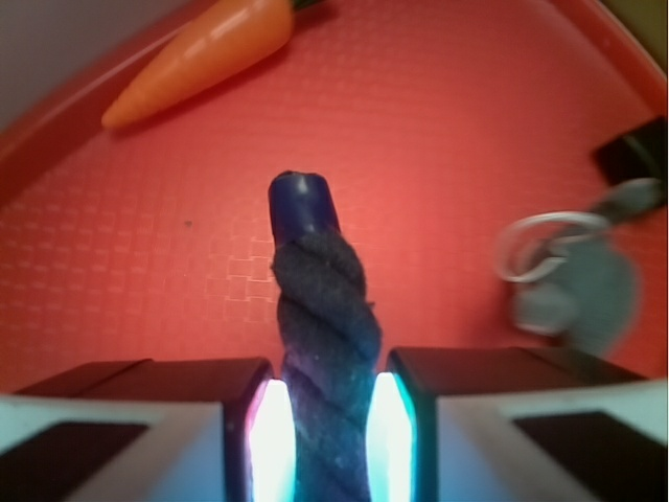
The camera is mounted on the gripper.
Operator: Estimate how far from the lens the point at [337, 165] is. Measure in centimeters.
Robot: 16.5
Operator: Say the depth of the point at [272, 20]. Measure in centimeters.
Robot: 15.7
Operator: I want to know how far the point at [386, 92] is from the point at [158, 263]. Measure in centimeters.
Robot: 13.9
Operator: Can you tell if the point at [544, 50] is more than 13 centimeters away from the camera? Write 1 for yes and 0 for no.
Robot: 1
